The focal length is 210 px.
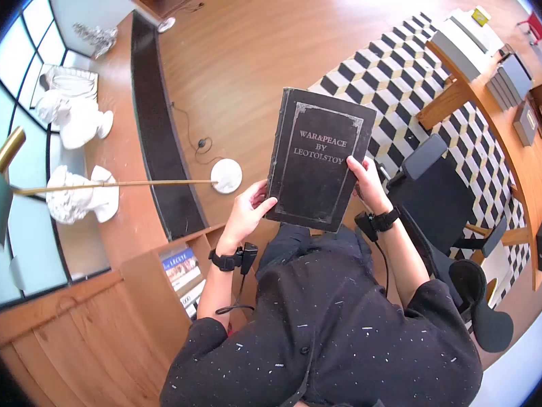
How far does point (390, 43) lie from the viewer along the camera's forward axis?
1067mm

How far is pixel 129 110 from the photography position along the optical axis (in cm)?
115.8

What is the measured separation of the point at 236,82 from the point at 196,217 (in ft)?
3.645

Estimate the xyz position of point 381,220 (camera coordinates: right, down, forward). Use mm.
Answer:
(220, 34, 375)

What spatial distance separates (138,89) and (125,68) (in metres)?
0.280

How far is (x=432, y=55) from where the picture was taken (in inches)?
37.03

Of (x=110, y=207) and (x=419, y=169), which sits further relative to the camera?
(x=110, y=207)

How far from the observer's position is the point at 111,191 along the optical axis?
1.114 meters

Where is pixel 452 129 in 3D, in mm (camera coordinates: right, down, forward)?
(1381, -561, 1058)

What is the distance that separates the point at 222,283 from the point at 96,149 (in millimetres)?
1810

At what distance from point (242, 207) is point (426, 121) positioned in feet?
4.908

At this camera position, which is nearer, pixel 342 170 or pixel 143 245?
pixel 342 170

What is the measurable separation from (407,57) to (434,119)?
533mm

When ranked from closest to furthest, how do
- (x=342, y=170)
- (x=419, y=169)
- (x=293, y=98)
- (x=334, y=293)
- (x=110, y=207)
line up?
(x=334, y=293) → (x=293, y=98) → (x=342, y=170) → (x=419, y=169) → (x=110, y=207)

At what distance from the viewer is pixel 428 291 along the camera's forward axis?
252 mm

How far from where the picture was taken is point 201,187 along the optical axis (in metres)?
1.574

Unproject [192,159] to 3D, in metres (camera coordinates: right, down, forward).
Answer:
(-0.639, -0.350, 1.574)

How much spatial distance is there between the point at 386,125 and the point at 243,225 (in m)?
1.310

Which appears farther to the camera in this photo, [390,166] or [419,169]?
[390,166]

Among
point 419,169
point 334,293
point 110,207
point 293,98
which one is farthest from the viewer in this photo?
point 110,207

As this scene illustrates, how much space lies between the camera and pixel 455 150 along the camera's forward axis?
1.079 metres

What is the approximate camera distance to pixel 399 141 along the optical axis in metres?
1.196

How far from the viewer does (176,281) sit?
2.427 feet
